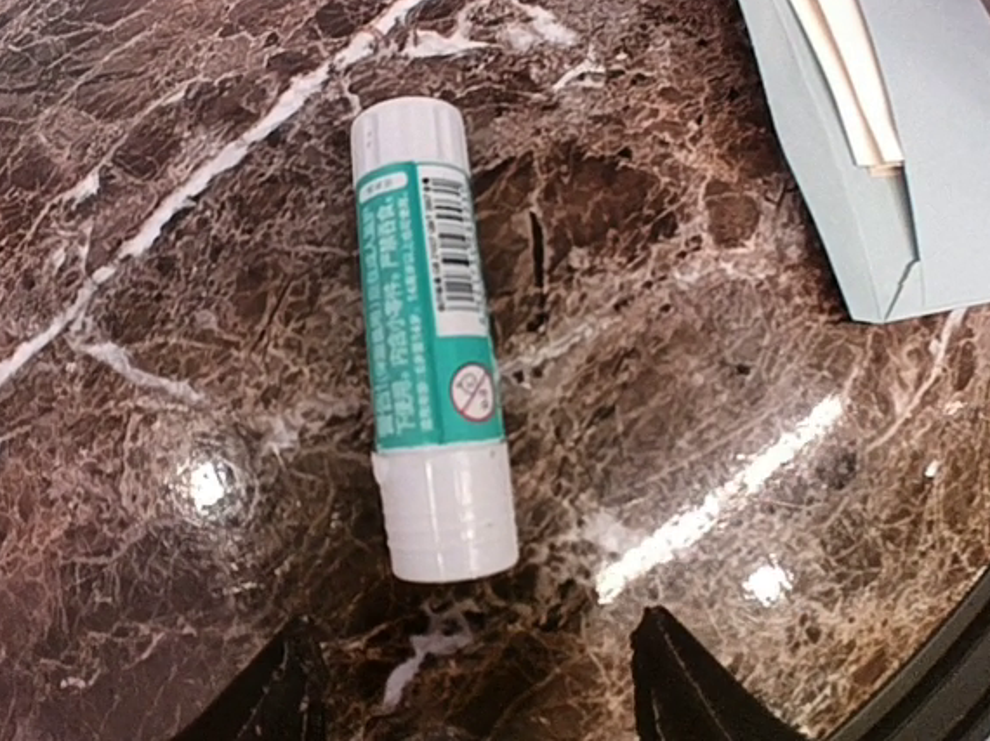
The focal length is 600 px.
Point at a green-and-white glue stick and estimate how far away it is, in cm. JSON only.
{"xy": [440, 459], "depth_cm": 9.7}
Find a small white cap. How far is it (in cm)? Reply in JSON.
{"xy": [443, 493], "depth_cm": 9.6}
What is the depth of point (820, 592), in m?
0.12
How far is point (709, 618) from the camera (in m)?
0.11
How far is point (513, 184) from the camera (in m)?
0.13
